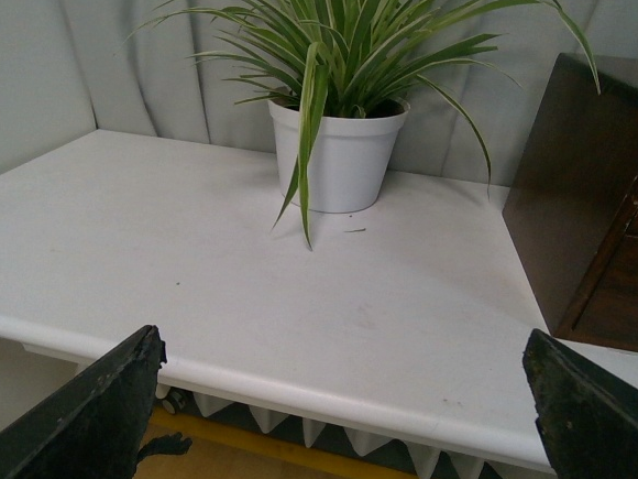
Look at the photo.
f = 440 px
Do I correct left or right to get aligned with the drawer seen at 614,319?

From what I can see, right.

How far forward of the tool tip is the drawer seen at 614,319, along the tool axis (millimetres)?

Close to 217 mm.

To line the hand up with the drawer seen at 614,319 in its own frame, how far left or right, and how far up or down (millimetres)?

The gripper should go 260 mm right and 163 mm down.

